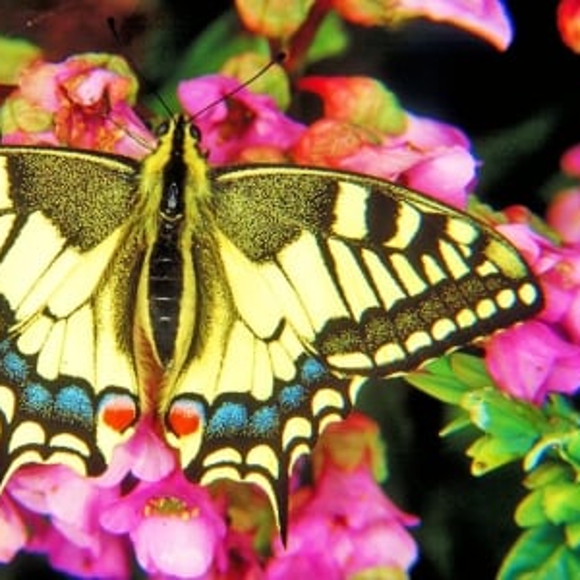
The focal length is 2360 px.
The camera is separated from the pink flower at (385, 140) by 24.7 centimetres.
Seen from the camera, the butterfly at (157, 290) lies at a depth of 23.2 centimetres.
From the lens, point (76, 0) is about 27.2 centimetres away.
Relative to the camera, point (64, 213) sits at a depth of 23.0 centimetres.
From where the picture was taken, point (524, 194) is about 28.4 centimetres away.
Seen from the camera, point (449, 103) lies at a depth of 28.9 centimetres.
